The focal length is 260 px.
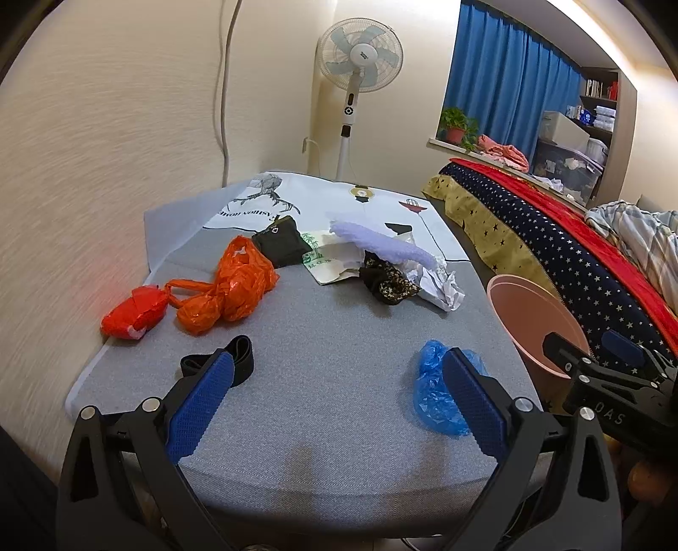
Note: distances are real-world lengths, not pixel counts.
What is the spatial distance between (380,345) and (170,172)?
342 millimetres

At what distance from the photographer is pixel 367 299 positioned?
1.044 feet

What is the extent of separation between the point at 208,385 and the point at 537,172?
116.36 inches

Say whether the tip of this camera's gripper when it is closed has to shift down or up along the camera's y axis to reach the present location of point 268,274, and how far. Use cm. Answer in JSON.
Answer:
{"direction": "up", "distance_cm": 3.8}

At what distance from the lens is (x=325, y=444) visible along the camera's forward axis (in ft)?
0.549

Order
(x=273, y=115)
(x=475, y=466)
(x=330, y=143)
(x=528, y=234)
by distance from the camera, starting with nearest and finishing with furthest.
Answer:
(x=475, y=466) → (x=528, y=234) → (x=273, y=115) → (x=330, y=143)

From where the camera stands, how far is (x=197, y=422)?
71 millimetres

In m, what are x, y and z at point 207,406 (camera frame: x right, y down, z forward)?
(-0.049, 0.049, 0.081)

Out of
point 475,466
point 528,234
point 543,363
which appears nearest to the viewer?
point 475,466

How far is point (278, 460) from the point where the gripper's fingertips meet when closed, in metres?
0.108

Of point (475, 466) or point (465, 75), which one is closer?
point (475, 466)

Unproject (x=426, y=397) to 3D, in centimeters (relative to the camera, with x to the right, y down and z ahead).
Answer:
(7.7, 10.6, 20.2)

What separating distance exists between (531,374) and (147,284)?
1.697 ft

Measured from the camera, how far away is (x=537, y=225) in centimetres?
50.2

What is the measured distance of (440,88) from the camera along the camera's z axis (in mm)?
1255

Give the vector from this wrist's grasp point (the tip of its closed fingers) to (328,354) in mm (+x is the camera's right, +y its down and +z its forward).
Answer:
(-10, 39, 112)

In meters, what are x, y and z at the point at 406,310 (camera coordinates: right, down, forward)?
(0.082, 0.042, 0.310)

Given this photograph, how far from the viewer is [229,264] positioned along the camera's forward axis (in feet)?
0.893

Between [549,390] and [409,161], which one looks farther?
[409,161]

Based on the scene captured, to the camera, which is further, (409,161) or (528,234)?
(409,161)

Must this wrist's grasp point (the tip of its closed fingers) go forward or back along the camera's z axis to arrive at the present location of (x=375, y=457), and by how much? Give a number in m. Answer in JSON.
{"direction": "forward", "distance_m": 0.032}

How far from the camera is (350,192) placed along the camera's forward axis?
0.632 meters

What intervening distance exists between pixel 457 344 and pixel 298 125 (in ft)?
3.671

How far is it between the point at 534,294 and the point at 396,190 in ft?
4.593

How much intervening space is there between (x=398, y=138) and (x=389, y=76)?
47.2cm

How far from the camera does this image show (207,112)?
0.312m

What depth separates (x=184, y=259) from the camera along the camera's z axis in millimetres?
309
